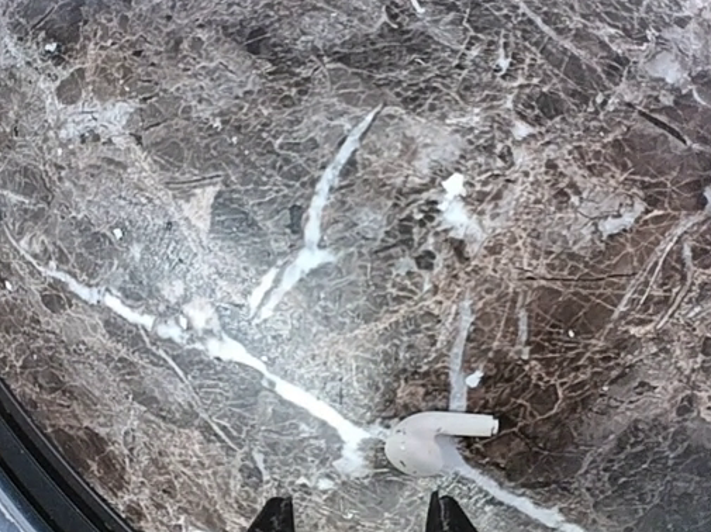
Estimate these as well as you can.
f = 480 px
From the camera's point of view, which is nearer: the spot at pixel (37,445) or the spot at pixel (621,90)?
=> spot at pixel (621,90)
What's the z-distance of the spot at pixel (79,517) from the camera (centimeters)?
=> 16.8
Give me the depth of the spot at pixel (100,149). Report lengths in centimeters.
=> 15.8
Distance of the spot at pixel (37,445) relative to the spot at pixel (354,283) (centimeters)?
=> 16.3
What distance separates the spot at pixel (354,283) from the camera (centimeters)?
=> 13.8
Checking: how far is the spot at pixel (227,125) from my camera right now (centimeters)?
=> 14.6
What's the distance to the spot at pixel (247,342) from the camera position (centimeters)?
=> 14.6
